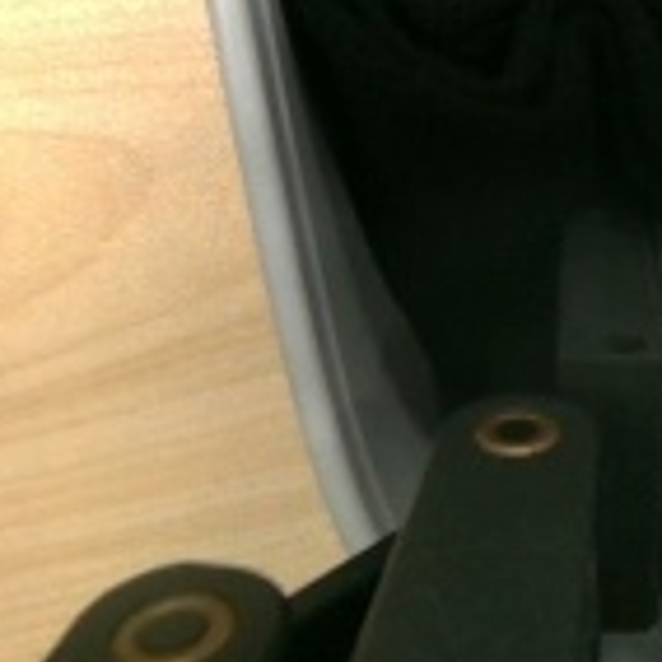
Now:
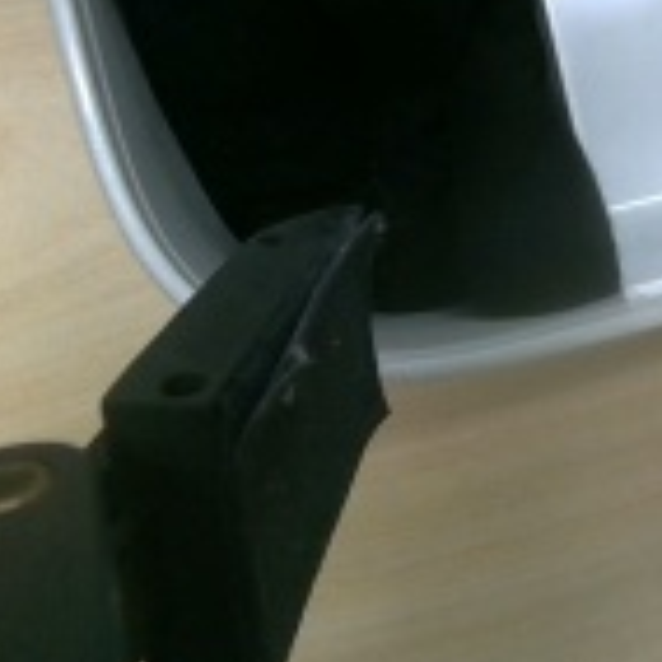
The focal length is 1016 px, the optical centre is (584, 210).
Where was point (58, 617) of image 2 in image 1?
on the gripper
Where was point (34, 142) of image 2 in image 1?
[178, 173]
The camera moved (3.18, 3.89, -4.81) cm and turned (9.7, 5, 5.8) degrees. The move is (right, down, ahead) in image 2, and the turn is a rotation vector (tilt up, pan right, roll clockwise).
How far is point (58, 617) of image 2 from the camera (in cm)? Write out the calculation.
Same point in image 1: it moves with the camera, so can't triangulate
Depth by eye ≈ 5.4 cm
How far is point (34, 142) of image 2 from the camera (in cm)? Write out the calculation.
Same point in image 1: (178, 173)
Lens distortion: small
Without the rotation = (178, 173) rotated by (-9.7, -5, -5.8) degrees = (73, 396)
Shift in y = 396 - 142 = 254 px
Pixels from centre = 396 - 210 = 186 px
Depth = (focal length · move down - pixels from centre · move ahead) / shift = (1016 · 3.89 - 186 · (-4.81)) / 254 = (3952.24 - (-894.66)) / 254 = 4846.9 / 254 = 19.1 cm
